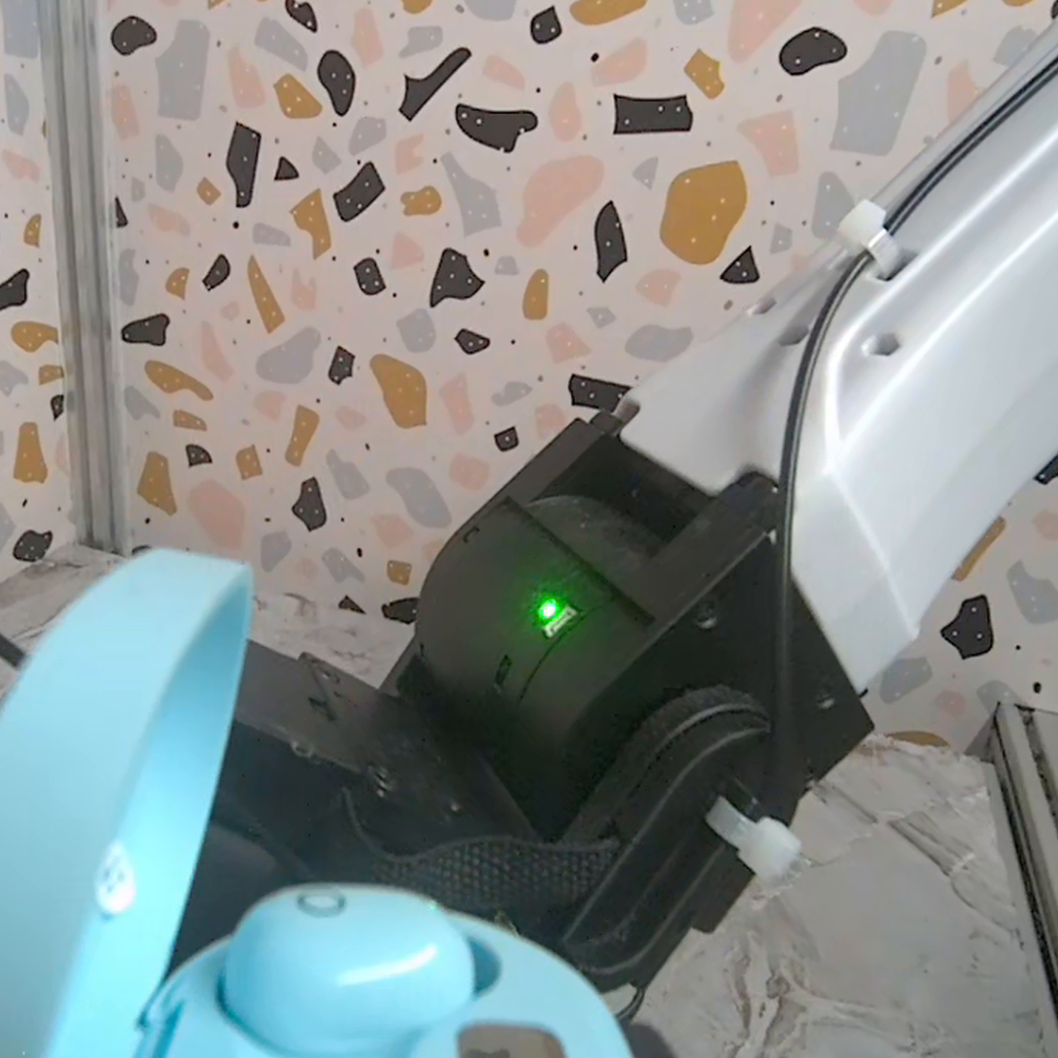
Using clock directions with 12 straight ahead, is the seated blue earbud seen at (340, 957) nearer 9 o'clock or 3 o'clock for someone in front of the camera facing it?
3 o'clock
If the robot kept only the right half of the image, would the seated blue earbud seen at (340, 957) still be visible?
no
